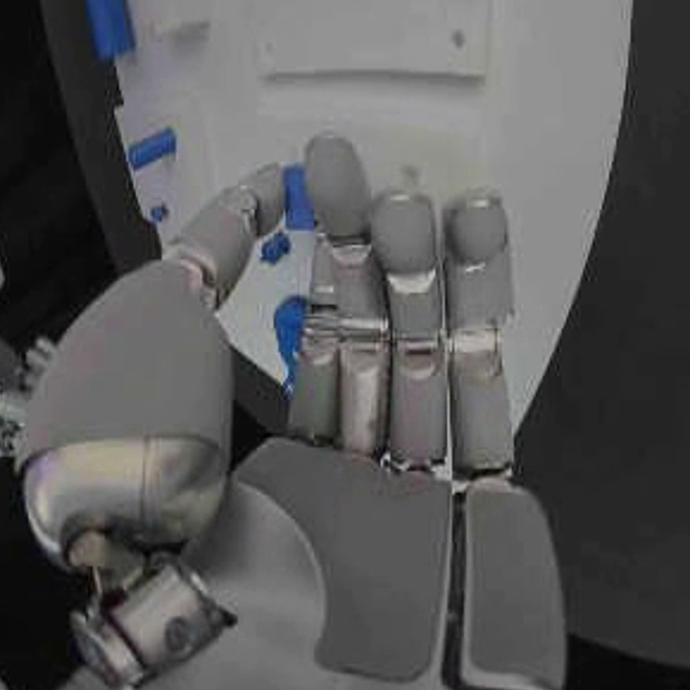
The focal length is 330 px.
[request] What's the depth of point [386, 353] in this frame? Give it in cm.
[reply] 10.7
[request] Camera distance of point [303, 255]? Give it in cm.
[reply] 19.6
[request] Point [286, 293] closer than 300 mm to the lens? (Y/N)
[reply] Y
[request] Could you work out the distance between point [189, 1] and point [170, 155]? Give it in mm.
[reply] 103
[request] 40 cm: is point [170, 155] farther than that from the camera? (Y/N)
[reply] N
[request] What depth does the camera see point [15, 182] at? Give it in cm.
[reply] 49.6
